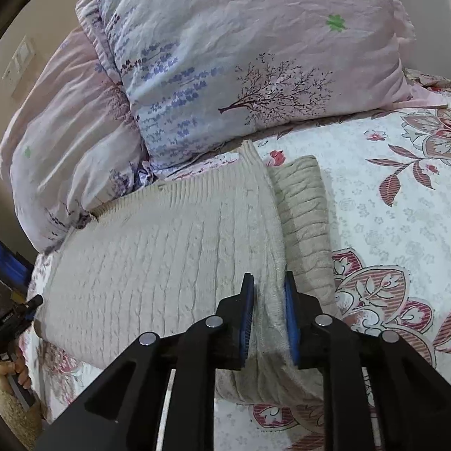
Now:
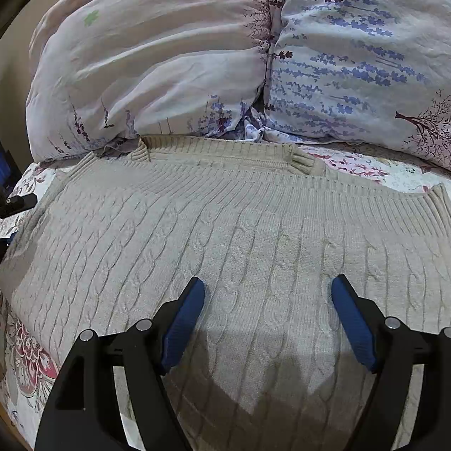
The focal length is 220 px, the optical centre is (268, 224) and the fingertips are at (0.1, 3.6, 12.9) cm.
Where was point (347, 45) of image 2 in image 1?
[158, 90]
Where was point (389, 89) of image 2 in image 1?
[200, 98]
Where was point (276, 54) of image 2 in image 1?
[135, 119]
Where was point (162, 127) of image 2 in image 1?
[96, 202]
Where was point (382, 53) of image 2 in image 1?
[179, 78]
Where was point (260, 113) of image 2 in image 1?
[150, 161]
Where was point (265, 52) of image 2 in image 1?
[132, 120]
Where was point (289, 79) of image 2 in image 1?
[145, 134]
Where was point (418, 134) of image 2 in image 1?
[251, 111]
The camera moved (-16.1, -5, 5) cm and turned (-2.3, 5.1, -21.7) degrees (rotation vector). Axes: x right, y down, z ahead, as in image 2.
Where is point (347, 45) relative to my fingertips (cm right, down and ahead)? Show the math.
Match in image 1: (158, 90)
Lens distortion: too large to triangulate
Estimated depth ≈ 15.1 cm
Right of the camera ≈ 7.8 cm
Down from the camera ≈ -17.5 cm
Offset = (right, down, depth) - fingertips = (7.8, -17.5, 15.1) - (0.1, 3.6, 12.9) = (7.7, -21.1, 2.2) cm
Between the fingers? no
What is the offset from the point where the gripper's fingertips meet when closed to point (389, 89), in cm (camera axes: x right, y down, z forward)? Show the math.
Match in image 1: (200, 98)
Lens distortion: too large to triangulate
Estimated depth ≈ 16.7 cm
Right of the camera ≈ 12.3 cm
Down from the camera ≈ -13.8 cm
Offset = (right, down, depth) - fingertips = (12.3, -13.8, 16.7) - (0.1, 3.6, 12.9) = (12.2, -17.4, 3.8) cm
Between the fingers? no
